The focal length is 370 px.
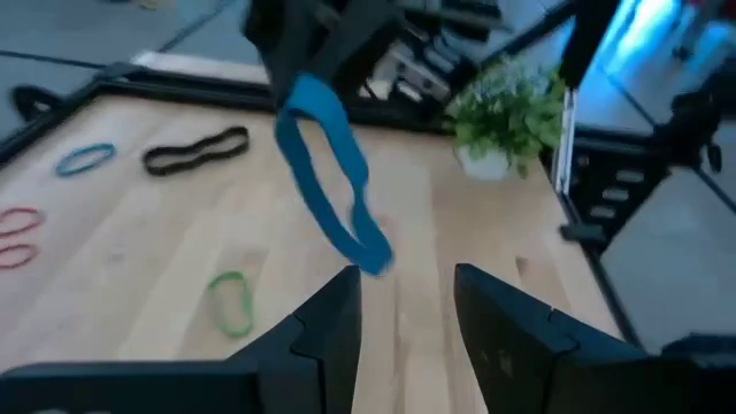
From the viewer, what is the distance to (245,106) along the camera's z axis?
606mm

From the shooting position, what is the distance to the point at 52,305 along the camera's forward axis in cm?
33.2

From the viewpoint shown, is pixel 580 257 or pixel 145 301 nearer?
pixel 145 301

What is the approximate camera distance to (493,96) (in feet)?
1.56

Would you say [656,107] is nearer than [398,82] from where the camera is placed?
No

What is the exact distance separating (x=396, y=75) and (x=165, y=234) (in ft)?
1.04

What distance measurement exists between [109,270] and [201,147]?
21.5cm

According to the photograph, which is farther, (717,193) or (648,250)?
(717,193)

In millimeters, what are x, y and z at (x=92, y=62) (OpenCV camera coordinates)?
(-1849, -985, 2446)

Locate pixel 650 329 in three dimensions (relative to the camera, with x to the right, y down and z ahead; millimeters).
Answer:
(1041, 442, 1373)

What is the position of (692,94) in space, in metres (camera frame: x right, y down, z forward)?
(0.501, -0.181, 0.574)

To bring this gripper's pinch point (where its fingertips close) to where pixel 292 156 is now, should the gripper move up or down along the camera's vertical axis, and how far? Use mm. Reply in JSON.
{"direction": "up", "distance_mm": 45}

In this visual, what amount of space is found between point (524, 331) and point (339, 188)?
436mm

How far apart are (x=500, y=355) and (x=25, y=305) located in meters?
0.42

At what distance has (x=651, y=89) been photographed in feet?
9.76

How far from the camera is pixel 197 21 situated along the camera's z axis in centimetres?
316.1

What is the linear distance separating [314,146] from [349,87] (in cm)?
35.5

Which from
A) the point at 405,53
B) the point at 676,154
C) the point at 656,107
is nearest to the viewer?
the point at 405,53

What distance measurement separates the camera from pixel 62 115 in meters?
0.53

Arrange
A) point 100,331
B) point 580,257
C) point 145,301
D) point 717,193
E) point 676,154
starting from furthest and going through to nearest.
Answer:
point 717,193, point 676,154, point 580,257, point 145,301, point 100,331

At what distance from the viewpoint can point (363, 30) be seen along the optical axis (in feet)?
0.59

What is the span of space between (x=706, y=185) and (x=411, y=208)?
253.2 cm

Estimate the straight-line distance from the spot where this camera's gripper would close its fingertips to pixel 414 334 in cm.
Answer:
26.1

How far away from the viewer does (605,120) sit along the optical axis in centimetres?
248.8

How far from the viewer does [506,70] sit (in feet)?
1.62

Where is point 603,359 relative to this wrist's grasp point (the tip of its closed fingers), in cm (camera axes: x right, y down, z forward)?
(2.5, 0.3, -5.4)

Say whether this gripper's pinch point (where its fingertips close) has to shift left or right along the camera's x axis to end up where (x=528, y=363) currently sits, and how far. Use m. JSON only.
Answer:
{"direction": "right", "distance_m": 0.018}
